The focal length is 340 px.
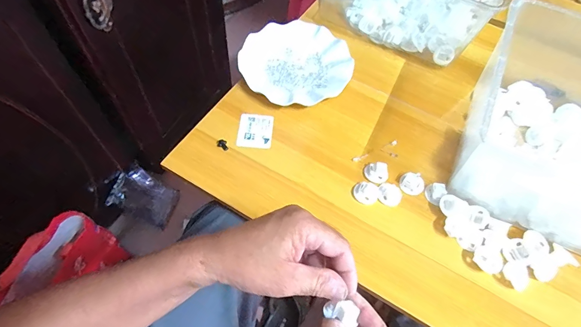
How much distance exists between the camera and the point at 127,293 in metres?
0.276

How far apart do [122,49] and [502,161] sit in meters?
0.675

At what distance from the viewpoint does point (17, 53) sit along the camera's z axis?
0.523 meters

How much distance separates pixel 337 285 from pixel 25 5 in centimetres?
57.1

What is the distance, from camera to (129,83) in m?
0.708

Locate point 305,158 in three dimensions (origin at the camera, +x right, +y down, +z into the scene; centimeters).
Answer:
(2.2, -0.7, 49.7)

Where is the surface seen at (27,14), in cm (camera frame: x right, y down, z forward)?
(-38.6, -21.9, 50.0)

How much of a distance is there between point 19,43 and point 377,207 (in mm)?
588

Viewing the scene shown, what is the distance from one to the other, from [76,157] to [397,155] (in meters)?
0.643

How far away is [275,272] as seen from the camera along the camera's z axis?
270 millimetres

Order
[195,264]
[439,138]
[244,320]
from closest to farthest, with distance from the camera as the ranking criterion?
[195,264], [244,320], [439,138]

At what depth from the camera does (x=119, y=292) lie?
275 mm

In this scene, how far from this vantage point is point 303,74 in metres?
0.564

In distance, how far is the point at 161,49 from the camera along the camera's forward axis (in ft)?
2.374

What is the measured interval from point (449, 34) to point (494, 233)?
0.345m

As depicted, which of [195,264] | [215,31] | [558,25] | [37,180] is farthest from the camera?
[215,31]

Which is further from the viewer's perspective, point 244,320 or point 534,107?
point 534,107

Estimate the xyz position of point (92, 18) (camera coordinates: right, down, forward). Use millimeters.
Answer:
(-308, -227, 530)

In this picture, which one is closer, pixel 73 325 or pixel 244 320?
pixel 73 325

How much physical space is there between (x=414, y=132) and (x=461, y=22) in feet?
0.780

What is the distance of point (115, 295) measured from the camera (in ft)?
0.903

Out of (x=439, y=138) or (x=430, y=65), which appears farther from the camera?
(x=430, y=65)

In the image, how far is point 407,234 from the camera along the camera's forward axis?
1.472 ft
